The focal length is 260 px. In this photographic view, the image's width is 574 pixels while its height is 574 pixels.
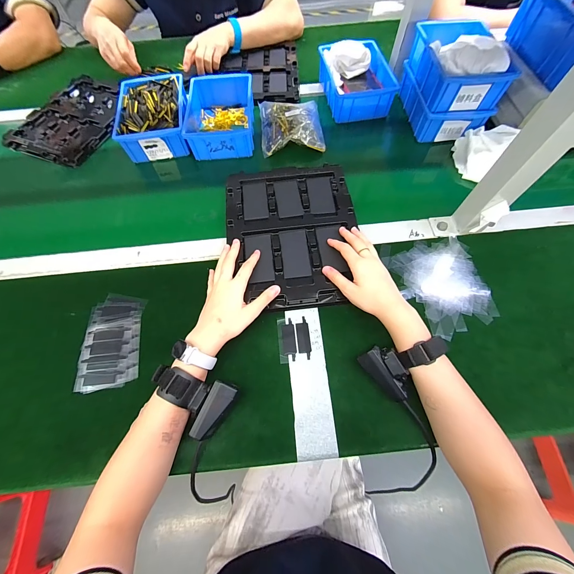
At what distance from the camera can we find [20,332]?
411mm

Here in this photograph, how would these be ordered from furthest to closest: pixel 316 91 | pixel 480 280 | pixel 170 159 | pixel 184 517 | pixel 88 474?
pixel 184 517
pixel 316 91
pixel 170 159
pixel 480 280
pixel 88 474

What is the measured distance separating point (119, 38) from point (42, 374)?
761 mm

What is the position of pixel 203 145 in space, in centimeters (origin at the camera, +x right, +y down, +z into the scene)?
(-17.0, -28.7, 52.8)

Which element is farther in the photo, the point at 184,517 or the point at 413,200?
the point at 184,517

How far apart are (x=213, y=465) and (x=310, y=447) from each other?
0.405 feet

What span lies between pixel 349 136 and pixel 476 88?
251mm

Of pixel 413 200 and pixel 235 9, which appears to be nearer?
pixel 413 200

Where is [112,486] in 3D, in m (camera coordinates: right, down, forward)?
(-0.184, 0.211, 0.275)

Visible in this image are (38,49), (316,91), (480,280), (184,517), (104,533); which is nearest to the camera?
(104,533)

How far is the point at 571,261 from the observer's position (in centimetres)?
43.0

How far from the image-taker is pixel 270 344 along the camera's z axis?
0.387m

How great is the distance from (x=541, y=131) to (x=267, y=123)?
0.466m

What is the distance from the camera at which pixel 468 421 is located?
0.957 ft

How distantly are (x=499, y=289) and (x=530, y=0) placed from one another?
539mm

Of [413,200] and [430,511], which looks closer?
[413,200]

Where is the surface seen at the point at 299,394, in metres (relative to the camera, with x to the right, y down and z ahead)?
(0.018, 0.146, 0.355)

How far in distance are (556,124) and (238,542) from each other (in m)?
0.719

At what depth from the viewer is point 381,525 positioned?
3.312 ft

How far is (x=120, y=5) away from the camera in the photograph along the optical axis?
2.511 ft

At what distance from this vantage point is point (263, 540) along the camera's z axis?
40.9 centimetres

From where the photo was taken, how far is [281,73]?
2.234 feet

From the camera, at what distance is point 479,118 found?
515mm
